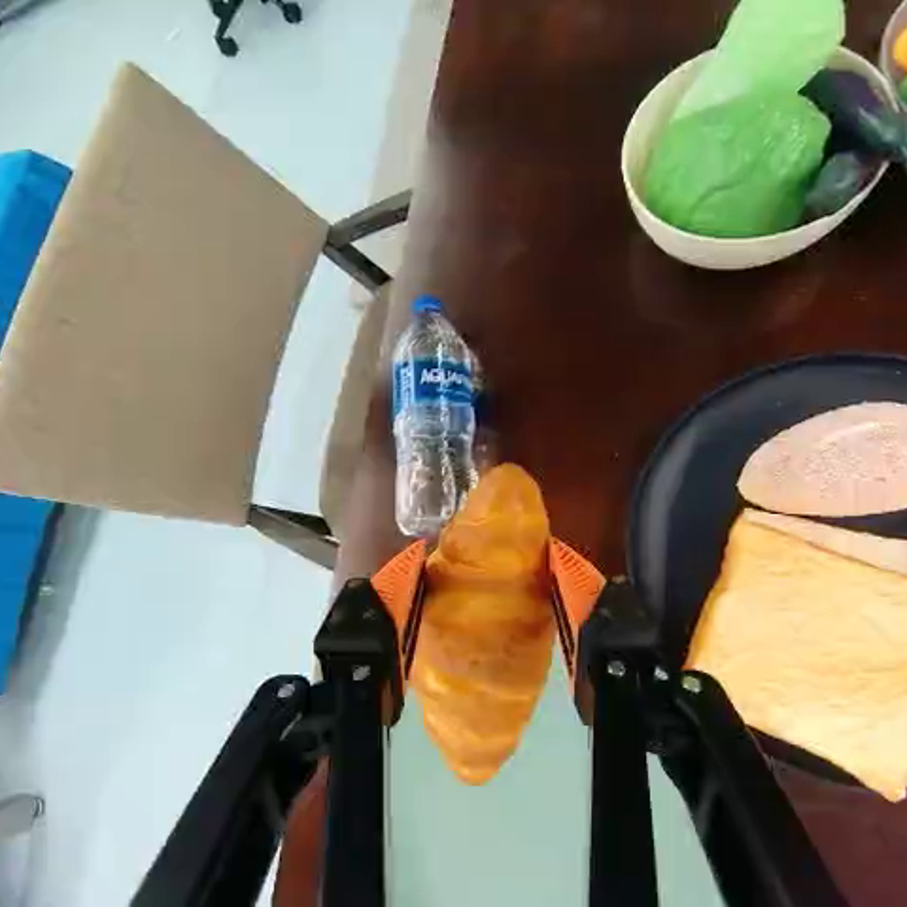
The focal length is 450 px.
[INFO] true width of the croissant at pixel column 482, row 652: 4.7 centimeters.
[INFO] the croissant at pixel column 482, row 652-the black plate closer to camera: The croissant.
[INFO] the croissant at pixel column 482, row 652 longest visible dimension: 12.0 centimeters.
